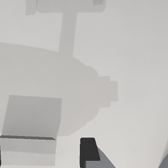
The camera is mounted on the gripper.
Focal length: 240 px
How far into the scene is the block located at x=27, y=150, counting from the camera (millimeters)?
212 mm

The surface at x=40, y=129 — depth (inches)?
9.6 in

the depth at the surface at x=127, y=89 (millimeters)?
276 mm

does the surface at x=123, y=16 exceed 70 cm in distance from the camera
no

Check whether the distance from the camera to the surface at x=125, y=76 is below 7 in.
no

